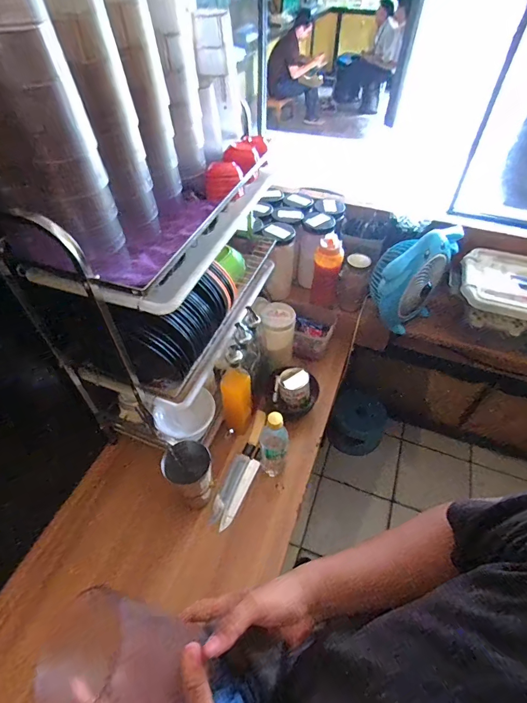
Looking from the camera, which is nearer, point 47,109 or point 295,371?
point 47,109

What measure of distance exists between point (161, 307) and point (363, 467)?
1.37 m

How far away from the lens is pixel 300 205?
1055mm

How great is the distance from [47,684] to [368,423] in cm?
126.4

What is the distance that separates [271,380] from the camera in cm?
97.3

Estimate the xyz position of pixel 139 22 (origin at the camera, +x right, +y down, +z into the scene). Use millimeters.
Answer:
(-147, -390, 437)

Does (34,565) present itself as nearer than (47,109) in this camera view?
No

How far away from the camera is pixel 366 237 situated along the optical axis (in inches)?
41.90

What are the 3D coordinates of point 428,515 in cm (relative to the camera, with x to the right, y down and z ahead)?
(18.7, 18.5, 41.7)

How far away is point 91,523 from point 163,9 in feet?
2.95

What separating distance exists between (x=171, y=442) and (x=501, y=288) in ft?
2.98

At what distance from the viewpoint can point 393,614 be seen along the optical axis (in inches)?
11.46

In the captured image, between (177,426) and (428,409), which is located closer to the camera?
(177,426)

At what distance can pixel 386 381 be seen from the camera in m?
1.71

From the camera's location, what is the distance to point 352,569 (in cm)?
40.1

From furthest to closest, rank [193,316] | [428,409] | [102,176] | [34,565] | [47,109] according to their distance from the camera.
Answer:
[428,409] → [34,565] → [193,316] → [102,176] → [47,109]

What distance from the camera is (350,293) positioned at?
1026mm

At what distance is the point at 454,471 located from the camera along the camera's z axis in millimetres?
1611

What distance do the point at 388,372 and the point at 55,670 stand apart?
146.3cm

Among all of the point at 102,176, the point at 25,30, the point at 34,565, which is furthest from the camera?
the point at 34,565

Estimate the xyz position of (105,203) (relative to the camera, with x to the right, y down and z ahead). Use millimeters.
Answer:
(-197, -185, 460)

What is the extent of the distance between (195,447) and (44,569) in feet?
1.29

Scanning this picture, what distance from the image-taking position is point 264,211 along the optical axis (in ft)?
3.37
